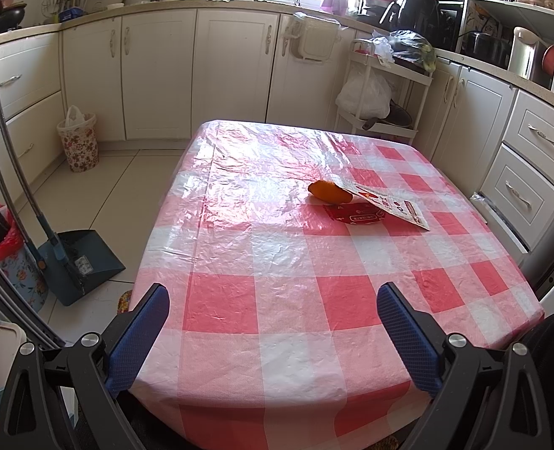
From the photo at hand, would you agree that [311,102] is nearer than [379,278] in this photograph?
No

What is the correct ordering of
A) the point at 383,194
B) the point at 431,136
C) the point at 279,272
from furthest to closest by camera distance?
the point at 431,136, the point at 383,194, the point at 279,272

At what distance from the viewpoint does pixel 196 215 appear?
10.50 inches

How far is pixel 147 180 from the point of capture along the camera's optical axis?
3.389ft

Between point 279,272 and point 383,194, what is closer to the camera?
point 279,272

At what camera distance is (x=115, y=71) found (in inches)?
35.30

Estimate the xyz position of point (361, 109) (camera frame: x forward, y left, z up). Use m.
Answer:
(0.952, -0.350, 0.472)

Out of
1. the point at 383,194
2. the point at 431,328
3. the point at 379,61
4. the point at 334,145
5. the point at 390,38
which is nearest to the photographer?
the point at 431,328

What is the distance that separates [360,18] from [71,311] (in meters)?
1.98

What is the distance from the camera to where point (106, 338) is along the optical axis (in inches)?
2.69

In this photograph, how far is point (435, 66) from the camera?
80.0 cm

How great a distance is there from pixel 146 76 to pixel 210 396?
4.201ft

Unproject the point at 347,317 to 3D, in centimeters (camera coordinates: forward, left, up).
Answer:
(19.9, -5.8, -7.6)

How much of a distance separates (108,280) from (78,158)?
0.75 meters

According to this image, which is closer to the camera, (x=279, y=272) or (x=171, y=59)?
(x=279, y=272)

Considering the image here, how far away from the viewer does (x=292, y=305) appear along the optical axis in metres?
0.20

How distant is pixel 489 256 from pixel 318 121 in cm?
107.8

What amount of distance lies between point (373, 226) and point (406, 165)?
256 mm

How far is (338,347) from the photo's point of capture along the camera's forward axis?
17.5cm

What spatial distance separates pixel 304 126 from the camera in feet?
4.01

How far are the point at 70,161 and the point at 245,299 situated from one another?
1304 millimetres

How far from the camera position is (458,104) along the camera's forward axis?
81.3cm

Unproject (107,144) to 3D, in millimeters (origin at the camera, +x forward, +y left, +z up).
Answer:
(1138, 918, 428)
